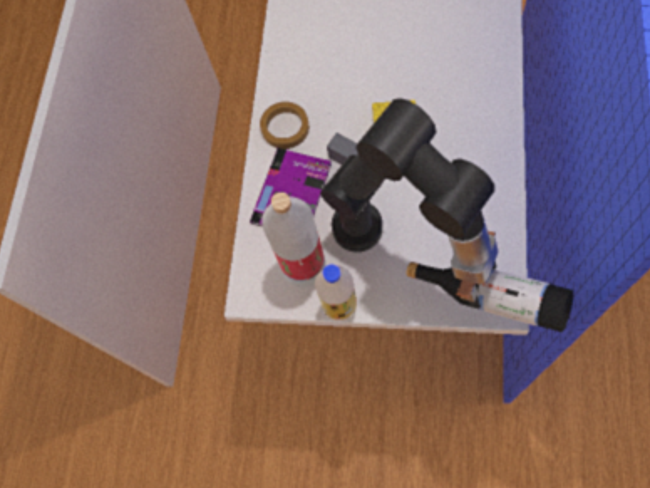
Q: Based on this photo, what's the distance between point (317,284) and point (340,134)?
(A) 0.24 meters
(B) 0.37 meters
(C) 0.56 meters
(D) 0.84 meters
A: B
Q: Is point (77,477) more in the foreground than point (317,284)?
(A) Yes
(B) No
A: B
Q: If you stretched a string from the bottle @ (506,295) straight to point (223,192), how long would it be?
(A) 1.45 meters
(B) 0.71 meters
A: A
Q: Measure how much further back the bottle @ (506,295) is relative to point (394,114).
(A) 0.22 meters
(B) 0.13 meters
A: A
